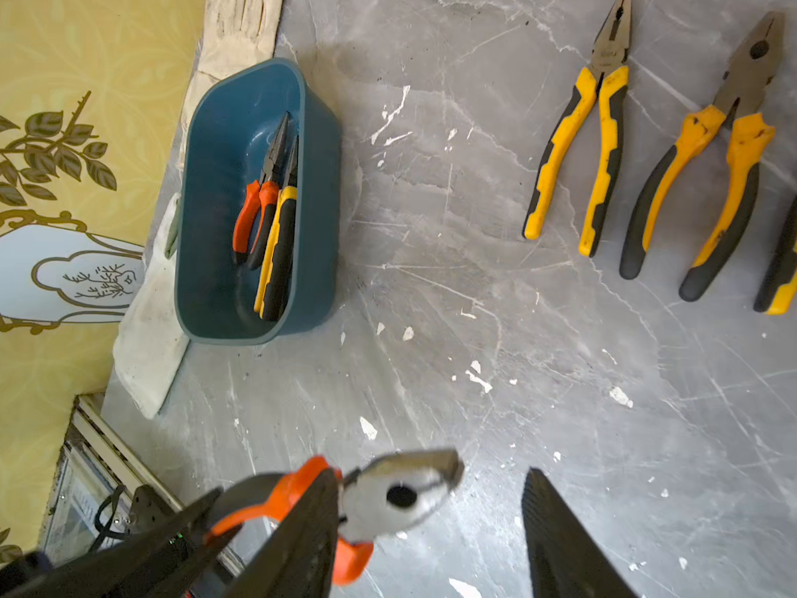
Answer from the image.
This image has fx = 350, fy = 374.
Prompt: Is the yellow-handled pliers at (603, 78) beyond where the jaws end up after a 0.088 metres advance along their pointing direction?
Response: yes

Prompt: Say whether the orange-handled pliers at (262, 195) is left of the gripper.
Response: yes

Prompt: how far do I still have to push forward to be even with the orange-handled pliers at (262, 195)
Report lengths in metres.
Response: 0.305

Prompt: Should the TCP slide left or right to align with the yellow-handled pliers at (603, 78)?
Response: right

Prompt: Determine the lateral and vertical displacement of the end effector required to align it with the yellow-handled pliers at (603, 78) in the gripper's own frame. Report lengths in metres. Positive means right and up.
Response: (0.125, 0.101)

